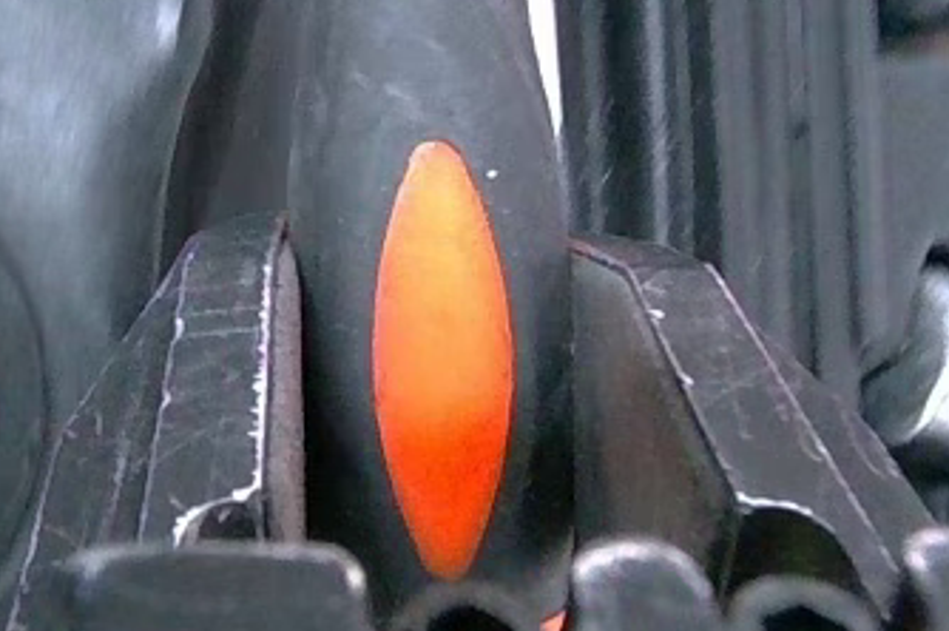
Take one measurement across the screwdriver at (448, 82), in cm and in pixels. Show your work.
Actual size ≈ 1.8 cm
Edge pixels: (300, 90), (541, 77)
Size in pixels = √((541 - 300)² + (90 - 77)²) = 241 px
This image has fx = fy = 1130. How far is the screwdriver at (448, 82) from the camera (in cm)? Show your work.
Depth = focal length · actual size / size in pixels = 1130 · 1.8 / 241 = 8.4 cm
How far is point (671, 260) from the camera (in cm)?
8.4
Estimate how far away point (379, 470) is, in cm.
7.8
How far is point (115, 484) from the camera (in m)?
0.061
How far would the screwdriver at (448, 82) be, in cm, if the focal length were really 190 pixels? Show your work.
Depth = focal length · actual size / size in pixels = 190 · 1.8 / 241 = 1.4 cm
